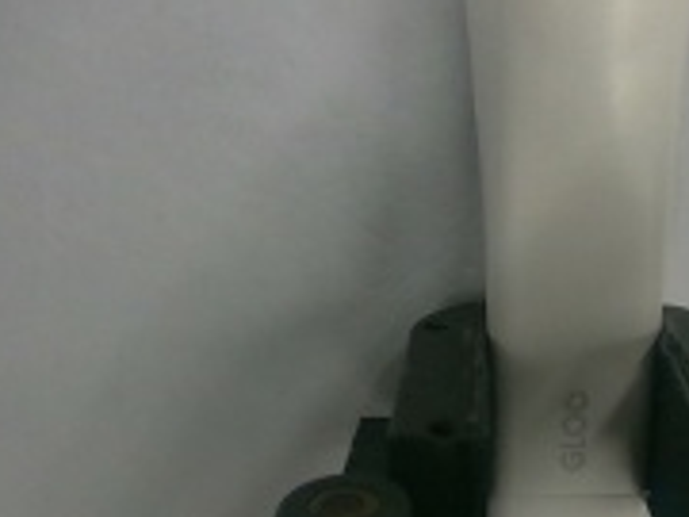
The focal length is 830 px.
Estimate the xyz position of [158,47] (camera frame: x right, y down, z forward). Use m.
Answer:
(-0.021, -0.025, 0.106)

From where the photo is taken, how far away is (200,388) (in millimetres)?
118

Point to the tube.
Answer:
[576, 231]

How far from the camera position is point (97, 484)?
12.3 centimetres

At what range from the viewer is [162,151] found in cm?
10.9

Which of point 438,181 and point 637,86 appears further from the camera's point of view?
point 438,181

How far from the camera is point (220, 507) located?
124 mm

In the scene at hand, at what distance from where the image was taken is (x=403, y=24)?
10.3 centimetres

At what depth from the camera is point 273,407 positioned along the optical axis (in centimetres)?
11.9

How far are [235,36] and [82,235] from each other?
1.26 inches

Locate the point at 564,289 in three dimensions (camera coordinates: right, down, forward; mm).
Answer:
(23, 3, 85)

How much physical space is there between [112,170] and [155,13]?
20 millimetres

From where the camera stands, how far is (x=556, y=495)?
92 millimetres

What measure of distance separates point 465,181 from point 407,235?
10 mm

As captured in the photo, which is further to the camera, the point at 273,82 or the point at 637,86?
the point at 273,82

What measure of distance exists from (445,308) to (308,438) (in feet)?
0.090

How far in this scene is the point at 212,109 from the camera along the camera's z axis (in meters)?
0.107
